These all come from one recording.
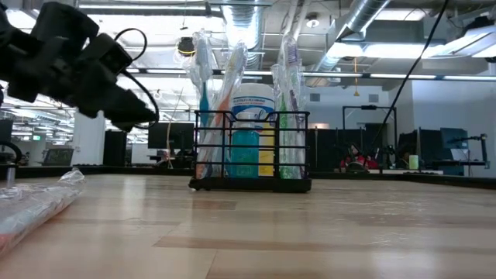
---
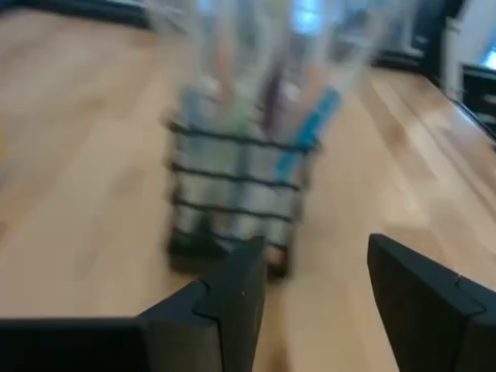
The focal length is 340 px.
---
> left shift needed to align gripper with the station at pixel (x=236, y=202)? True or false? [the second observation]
true
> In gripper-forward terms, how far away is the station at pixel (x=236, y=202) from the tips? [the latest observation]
0.072 metres
